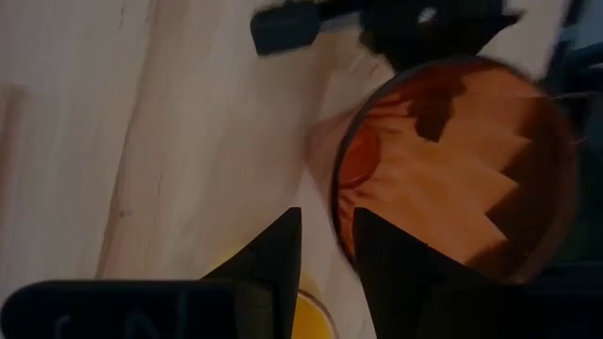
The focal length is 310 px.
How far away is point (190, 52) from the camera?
0.227 metres

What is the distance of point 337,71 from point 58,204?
0.236 metres

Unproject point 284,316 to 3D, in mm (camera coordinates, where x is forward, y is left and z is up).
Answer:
(70, 4, -33)

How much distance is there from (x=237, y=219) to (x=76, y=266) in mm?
125

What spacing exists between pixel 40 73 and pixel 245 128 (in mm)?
145

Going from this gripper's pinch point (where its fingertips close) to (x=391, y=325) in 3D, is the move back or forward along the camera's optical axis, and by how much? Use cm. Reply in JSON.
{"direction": "back", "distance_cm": 3.6}

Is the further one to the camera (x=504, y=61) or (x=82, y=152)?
(x=504, y=61)

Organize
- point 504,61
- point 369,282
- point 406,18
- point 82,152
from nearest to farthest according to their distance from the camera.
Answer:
point 369,282
point 406,18
point 82,152
point 504,61

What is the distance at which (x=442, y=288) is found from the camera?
0.055 meters

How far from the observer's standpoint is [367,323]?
0.935ft

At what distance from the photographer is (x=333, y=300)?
275 millimetres

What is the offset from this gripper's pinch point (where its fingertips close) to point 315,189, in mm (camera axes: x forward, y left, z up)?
(149, 0, 5)

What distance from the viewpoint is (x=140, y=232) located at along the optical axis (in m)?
0.236

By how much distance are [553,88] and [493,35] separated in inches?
7.91

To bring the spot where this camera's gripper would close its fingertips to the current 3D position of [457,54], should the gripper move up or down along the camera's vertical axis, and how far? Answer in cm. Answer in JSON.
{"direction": "up", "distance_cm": 8.0}

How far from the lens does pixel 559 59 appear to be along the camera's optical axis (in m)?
0.288

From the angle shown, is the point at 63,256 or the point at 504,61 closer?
the point at 63,256

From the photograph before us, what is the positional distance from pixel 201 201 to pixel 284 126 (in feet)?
0.293

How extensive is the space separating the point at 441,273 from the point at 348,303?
23.8 centimetres

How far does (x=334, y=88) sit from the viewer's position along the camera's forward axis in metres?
0.251

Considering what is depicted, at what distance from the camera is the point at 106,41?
0.707 ft

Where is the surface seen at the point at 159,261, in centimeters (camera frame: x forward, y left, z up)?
(24.1, 11.4, -7.0)

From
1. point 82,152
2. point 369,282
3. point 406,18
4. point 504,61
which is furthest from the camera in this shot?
point 504,61

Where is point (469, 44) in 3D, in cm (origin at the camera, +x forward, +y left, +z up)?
(15.4, -8.4, 6.5)

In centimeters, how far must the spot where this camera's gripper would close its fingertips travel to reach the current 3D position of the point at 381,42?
10.3

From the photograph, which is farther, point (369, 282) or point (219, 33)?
point (219, 33)

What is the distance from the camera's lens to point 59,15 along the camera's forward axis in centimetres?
20.8
